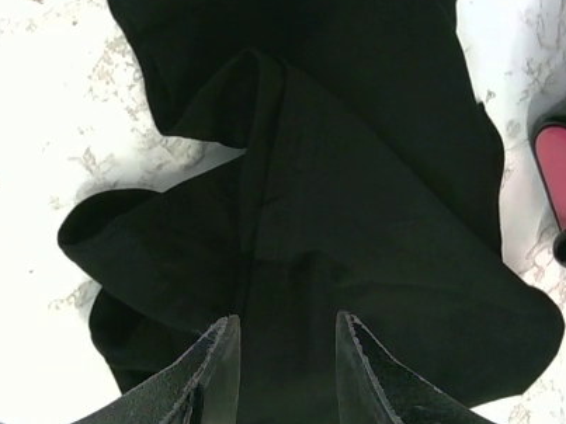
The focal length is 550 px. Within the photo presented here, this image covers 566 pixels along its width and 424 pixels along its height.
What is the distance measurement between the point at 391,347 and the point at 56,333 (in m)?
0.20

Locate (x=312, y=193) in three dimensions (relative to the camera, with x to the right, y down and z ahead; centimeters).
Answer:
(1.4, -0.9, 26.8)

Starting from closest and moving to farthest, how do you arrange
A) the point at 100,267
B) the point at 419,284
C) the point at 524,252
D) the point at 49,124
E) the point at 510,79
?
the point at 100,267
the point at 49,124
the point at 419,284
the point at 510,79
the point at 524,252

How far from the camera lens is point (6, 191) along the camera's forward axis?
280 mm

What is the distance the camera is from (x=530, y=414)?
46.3 cm

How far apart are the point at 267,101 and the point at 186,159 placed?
3.04 inches

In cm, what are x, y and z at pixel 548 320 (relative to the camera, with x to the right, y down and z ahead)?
(16.5, 6.8, 33.3)

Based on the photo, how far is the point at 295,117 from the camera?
25.3cm

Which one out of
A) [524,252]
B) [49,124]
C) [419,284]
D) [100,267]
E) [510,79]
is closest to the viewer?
[100,267]

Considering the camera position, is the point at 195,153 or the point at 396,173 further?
the point at 195,153

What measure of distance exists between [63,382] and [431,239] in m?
0.22

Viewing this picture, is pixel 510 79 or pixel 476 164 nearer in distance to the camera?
pixel 476 164

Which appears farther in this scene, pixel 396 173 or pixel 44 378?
pixel 44 378

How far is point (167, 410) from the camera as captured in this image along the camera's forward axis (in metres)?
0.08

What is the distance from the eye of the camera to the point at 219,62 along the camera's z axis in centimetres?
28.3

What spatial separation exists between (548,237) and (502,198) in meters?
0.06

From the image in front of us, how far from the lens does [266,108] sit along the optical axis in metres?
0.25

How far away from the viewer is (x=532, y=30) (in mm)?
368

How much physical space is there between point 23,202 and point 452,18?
26.2 cm

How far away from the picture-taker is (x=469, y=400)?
1.163ft

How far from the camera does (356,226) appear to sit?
11.00 inches

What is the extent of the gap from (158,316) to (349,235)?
105mm

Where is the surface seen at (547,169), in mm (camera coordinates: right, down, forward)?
(181, -29, 377)
